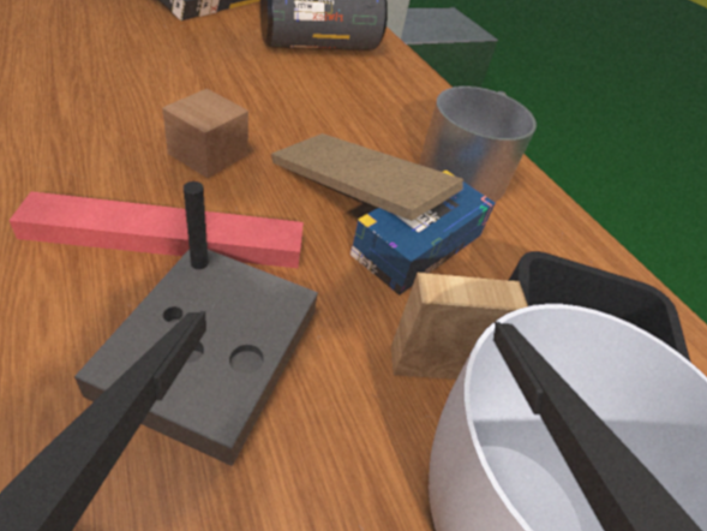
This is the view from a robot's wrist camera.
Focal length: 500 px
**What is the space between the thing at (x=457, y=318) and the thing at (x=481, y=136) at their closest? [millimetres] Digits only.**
129

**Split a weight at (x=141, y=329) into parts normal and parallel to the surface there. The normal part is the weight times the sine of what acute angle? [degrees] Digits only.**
90

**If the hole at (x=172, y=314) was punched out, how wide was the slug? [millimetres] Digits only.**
10

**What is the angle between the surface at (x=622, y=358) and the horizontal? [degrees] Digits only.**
89

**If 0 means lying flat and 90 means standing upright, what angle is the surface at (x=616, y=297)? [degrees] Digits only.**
90

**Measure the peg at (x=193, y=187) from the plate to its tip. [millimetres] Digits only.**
53

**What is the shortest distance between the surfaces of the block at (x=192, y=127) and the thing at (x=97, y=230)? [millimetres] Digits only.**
48

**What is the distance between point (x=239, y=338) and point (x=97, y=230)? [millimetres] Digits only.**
111

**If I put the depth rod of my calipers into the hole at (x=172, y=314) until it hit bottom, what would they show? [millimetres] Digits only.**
11

